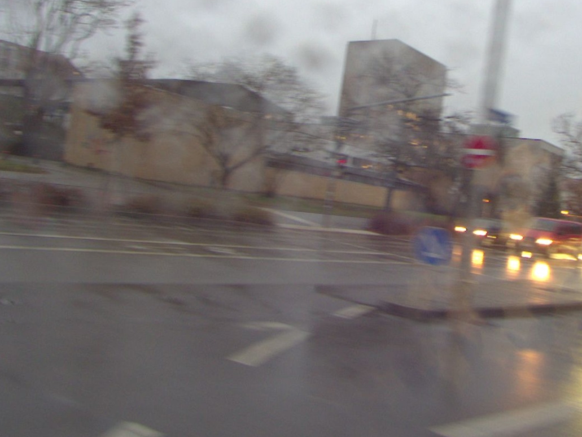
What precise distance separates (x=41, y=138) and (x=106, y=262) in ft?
139

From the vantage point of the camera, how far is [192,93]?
31.2m

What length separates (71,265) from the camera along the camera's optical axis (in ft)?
29.2

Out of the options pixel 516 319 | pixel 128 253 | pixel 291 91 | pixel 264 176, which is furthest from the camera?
pixel 264 176

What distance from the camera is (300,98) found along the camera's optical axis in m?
28.3

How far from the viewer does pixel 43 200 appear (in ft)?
60.0

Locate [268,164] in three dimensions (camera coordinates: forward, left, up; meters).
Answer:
(39.25, 1.43, 3.65)

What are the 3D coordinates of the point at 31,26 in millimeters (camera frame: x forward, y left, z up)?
(48316, 20807, 15068)

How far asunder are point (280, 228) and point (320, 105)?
842 cm

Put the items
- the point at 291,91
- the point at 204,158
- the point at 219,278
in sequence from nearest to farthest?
1. the point at 219,278
2. the point at 291,91
3. the point at 204,158

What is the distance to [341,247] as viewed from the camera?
345 inches

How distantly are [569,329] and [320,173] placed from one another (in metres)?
42.6

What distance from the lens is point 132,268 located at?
30.3ft

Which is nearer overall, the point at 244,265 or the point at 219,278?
the point at 219,278

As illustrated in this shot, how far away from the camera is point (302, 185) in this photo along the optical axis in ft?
160

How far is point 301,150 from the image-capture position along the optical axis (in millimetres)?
34293

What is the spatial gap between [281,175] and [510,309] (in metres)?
38.6

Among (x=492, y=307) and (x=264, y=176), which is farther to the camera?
(x=264, y=176)

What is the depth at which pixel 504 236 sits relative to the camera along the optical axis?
807 centimetres

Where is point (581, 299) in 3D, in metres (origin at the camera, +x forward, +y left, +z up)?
(10.79, -5.94, -1.61)

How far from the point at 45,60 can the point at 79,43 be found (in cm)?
351

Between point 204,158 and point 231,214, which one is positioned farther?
point 204,158

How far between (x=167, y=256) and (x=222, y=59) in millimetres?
20938
